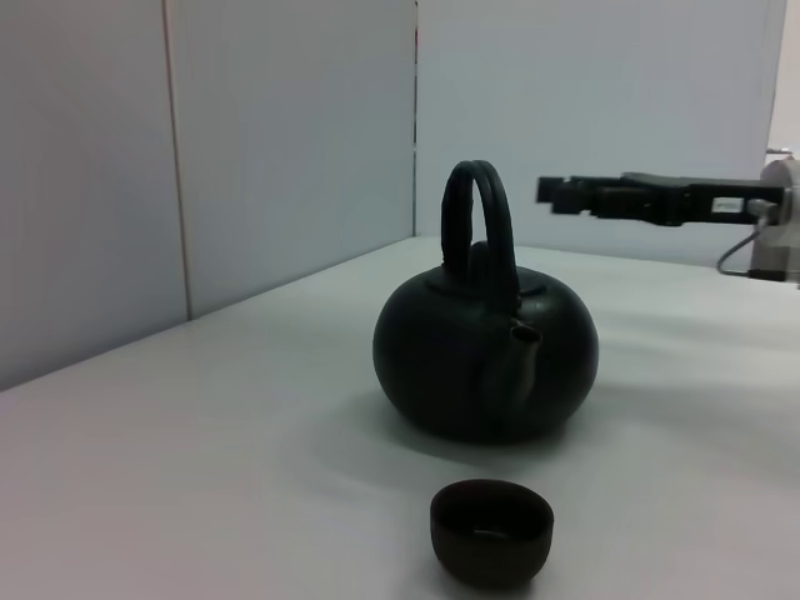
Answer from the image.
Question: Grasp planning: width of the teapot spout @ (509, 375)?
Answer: 2.5cm.

